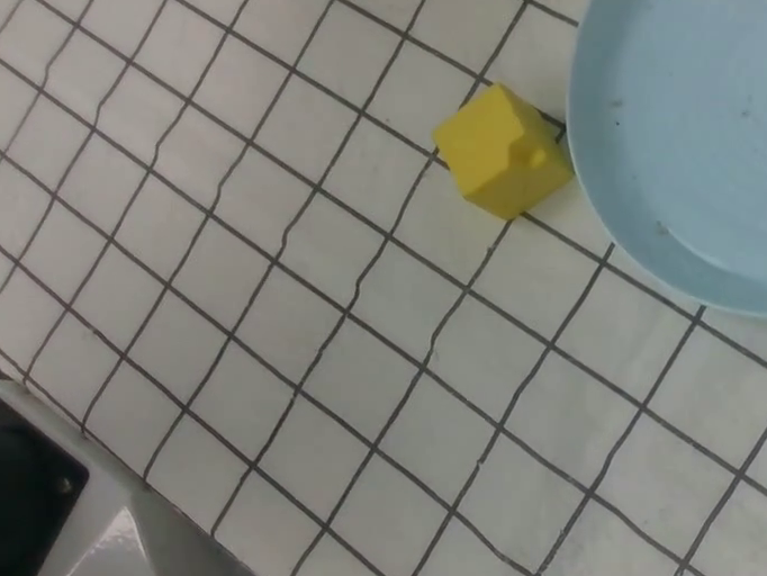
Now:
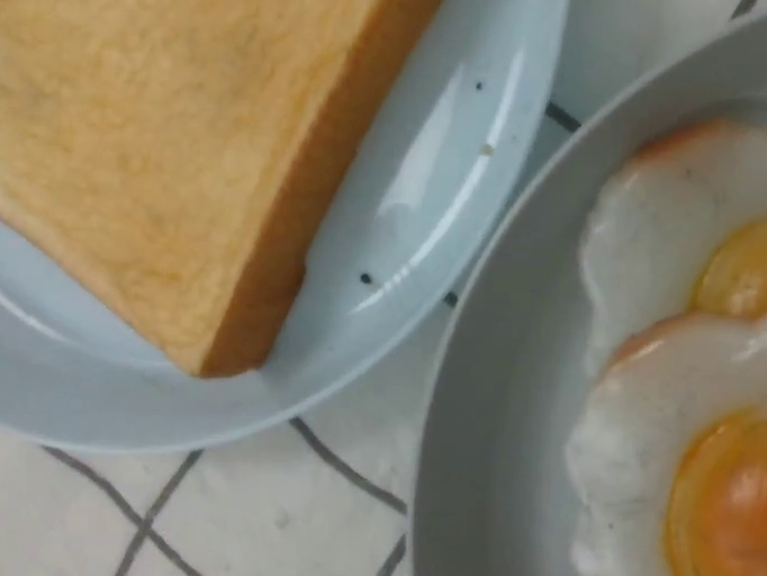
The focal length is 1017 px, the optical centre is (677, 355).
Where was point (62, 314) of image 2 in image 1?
[747, 268]
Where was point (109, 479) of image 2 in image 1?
out of view
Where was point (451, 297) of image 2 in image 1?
out of view
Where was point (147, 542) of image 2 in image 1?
out of view
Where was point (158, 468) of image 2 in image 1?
out of view
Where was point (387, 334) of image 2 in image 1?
out of view
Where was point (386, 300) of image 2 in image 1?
out of view
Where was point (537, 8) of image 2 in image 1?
out of view
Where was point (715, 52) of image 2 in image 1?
out of view
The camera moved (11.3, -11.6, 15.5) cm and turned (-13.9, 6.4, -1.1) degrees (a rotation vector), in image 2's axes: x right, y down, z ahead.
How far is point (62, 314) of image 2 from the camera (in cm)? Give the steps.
In image 1: (747, 268)
Lens distortion: small
Without the rotation = (747, 268) rotated by (13.9, -6.4, 1.1) degrees = (638, 9)
Disparity in x = 638 − 62 = 576 px
Pixels from centre = 638 − 677 = -39 px
Depth = (focal length × move right − pixels from centre × move ahead) ÷ disparity = (1017 × 11.3 − (-39) × 15.5) ÷ 576 = (11492.1 − (-604.5)) ÷ 576 = 12096.6 ÷ 576 = 21.0 cm
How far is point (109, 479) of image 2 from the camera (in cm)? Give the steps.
In image 1: out of view, so can't triangulate
Depth ≈ 21.5 cm
